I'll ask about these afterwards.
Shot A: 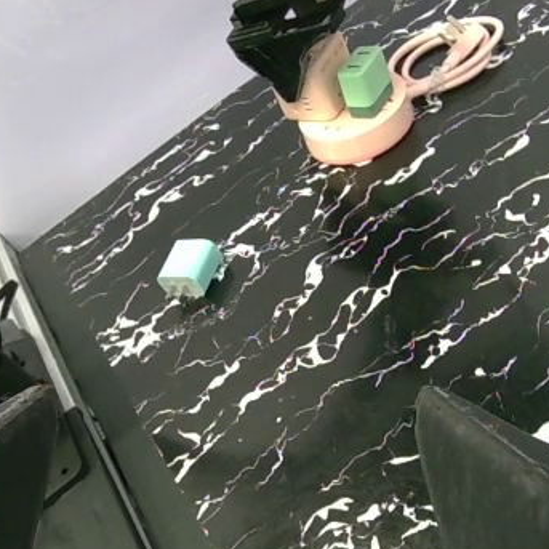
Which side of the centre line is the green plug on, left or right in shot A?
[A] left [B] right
B
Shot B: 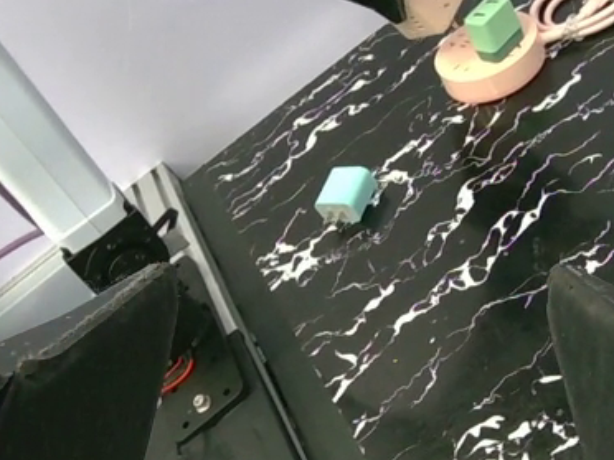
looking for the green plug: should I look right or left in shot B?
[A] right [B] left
A
